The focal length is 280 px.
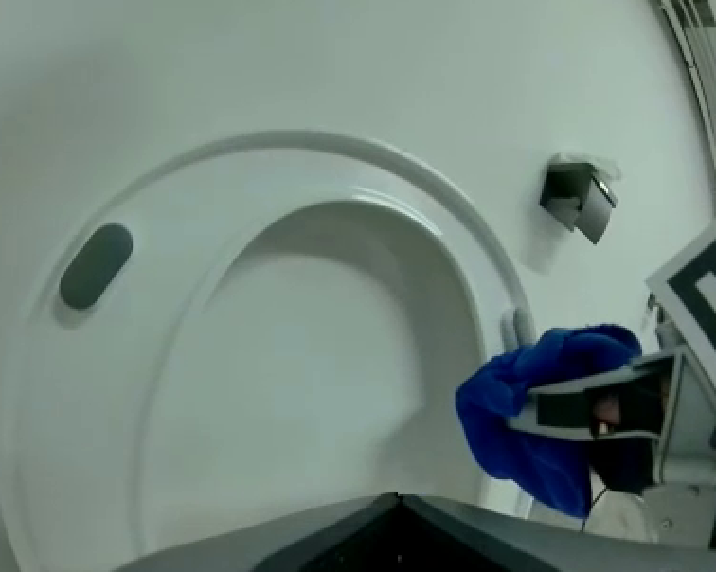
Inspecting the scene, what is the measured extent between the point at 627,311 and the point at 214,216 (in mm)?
1386

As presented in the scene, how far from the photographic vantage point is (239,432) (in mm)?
137

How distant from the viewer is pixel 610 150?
651 mm

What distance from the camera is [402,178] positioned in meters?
0.17

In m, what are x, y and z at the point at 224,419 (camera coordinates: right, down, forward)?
(-0.072, 0.066, 0.134)

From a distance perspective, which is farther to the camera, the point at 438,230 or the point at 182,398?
the point at 438,230

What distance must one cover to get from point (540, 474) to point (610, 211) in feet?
2.27

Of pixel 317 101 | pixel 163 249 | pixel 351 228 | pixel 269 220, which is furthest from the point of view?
pixel 317 101

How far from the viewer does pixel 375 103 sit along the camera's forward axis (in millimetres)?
413

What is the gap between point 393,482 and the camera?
17.3cm

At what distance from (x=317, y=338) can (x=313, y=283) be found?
0.101ft

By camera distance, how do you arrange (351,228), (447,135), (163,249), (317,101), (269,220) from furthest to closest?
(447,135) → (317,101) → (351,228) → (269,220) → (163,249)

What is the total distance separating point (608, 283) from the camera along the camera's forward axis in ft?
2.51

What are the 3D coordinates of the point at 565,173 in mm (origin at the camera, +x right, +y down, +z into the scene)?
(423, -262, 517)

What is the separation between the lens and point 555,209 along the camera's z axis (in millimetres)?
563

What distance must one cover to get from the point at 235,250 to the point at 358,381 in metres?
0.10

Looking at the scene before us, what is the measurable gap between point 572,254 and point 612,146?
392 millimetres

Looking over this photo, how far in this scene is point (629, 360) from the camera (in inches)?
4.58

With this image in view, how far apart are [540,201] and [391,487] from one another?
2.111 feet

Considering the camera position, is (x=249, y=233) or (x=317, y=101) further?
(x=317, y=101)

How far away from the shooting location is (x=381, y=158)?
6.46 inches

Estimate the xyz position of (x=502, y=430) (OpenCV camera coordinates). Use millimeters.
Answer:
(91, 89, 149)

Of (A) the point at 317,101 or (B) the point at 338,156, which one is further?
(A) the point at 317,101
